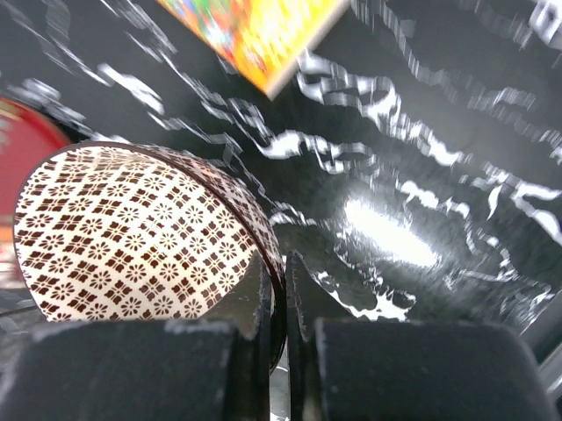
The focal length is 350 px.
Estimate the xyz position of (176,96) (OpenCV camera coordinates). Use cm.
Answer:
(-8.4, -9.2, 26.7)

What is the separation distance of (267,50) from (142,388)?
238 mm

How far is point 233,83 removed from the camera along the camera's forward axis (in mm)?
261

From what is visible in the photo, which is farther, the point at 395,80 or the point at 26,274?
the point at 395,80

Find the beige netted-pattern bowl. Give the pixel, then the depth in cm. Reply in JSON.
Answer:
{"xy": [132, 237], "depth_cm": 17.7}

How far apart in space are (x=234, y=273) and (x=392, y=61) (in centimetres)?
18.9

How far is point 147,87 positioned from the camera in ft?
0.881

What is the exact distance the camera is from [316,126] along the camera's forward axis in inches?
10.15

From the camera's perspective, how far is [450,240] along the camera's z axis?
0.258 m

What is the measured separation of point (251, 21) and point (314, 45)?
0.049 meters

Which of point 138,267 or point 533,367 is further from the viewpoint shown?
point 138,267

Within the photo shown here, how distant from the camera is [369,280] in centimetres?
27.0

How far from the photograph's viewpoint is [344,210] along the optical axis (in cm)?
26.4

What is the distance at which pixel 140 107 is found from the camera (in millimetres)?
271

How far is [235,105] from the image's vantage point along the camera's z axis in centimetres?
26.3

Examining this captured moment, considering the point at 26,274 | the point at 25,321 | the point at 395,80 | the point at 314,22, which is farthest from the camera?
the point at 25,321

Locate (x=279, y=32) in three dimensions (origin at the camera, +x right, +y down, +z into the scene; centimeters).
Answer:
(-0.3, -12.2, 22.9)

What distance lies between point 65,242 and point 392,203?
0.212m
